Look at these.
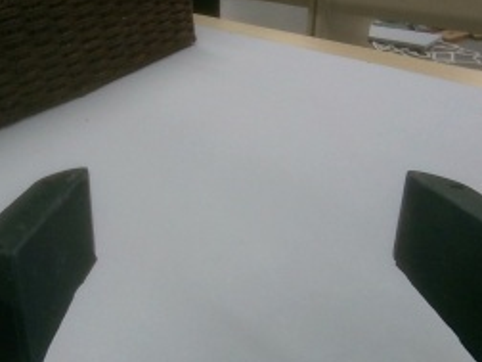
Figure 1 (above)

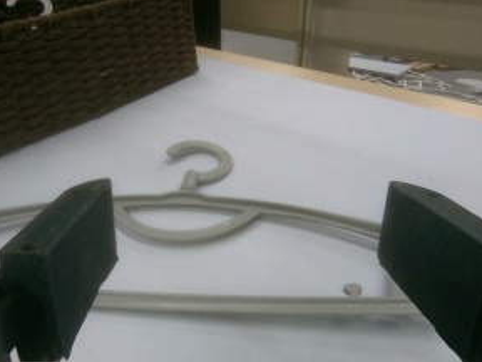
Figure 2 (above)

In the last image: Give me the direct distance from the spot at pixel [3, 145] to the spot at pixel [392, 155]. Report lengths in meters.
0.381 m
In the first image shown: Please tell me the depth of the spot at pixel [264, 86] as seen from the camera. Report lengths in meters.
0.425 m
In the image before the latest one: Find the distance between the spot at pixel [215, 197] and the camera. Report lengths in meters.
0.290 m
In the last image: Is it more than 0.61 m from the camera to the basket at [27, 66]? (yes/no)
No
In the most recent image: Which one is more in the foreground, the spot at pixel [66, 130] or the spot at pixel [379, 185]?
The spot at pixel [379, 185]
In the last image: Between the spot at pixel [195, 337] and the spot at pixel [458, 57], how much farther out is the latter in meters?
1.340 m
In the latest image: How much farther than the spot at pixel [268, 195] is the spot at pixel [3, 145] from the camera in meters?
0.048 m
